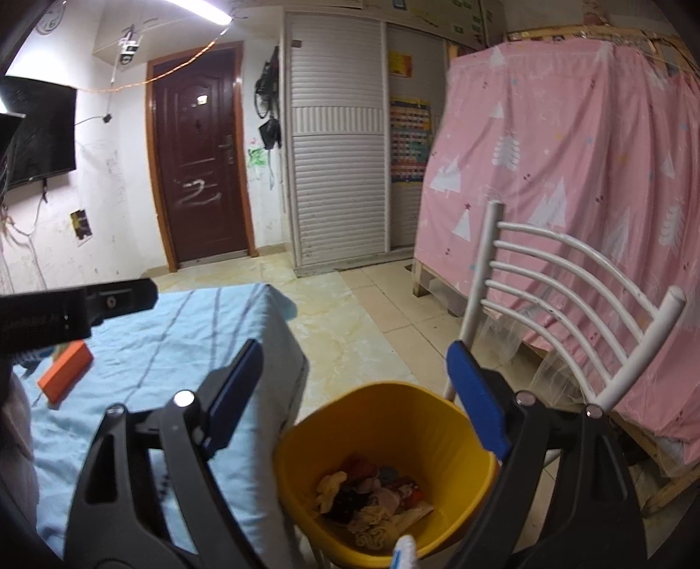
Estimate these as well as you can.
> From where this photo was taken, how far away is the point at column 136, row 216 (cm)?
around 181.4 cm
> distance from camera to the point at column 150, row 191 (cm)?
around 179.6 cm
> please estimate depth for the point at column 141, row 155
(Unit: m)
around 1.619 m
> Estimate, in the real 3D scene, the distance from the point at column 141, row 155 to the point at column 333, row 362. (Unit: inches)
around 91.5 in
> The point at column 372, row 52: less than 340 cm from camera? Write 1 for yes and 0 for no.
1
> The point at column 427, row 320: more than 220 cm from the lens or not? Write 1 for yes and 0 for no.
0
